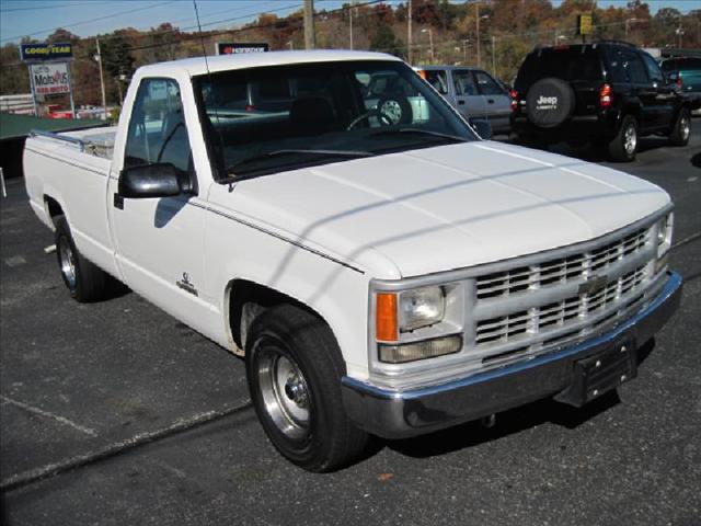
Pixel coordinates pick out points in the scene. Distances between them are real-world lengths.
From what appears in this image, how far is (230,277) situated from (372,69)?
1.83 metres

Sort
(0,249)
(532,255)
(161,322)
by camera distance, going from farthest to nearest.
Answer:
(0,249) > (161,322) > (532,255)

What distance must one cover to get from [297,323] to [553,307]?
1041 millimetres

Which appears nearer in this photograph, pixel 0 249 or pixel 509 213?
pixel 509 213

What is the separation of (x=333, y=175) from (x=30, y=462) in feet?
6.71

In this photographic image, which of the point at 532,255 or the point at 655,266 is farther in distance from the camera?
the point at 655,266

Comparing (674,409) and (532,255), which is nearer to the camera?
(532,255)

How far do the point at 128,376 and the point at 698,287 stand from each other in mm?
4108

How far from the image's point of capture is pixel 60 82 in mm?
42219

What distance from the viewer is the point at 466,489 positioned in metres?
3.33

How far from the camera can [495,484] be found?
3.34 metres

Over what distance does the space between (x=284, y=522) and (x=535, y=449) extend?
4.00 ft

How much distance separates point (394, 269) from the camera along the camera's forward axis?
9.10ft

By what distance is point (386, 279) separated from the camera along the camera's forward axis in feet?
9.09

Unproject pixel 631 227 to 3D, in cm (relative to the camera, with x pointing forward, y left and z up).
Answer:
(335, -121, 15)

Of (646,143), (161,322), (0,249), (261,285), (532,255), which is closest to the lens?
(532,255)

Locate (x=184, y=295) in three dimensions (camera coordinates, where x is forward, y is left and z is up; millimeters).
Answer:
(4215, 896, -174)

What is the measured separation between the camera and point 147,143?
470 cm

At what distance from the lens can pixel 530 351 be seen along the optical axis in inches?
122

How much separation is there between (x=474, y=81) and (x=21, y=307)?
40.5 ft

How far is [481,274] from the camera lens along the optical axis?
286 centimetres

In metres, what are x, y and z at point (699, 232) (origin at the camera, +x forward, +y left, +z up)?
(7.39, -3.30, 0.29)

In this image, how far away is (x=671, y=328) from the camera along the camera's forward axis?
504cm
